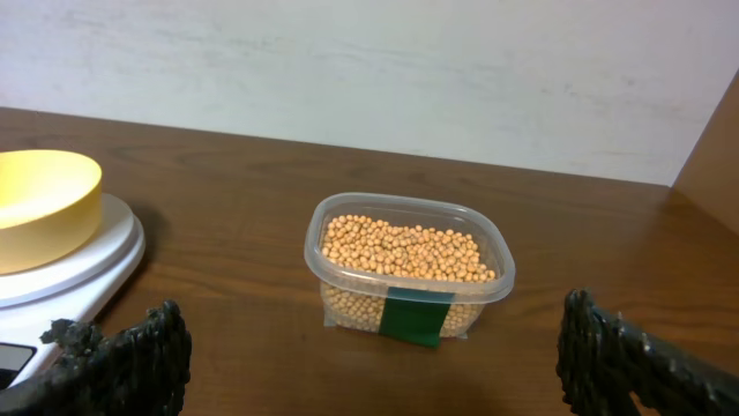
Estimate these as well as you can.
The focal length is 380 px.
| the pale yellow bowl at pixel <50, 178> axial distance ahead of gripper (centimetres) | 22.3 |
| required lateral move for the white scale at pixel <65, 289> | left |
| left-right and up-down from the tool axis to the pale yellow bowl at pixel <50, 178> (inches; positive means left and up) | (+10.6, -1.5) |
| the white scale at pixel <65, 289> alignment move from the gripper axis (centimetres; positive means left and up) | (+21.7, -9.4) |
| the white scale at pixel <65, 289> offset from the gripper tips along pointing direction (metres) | 0.144 |
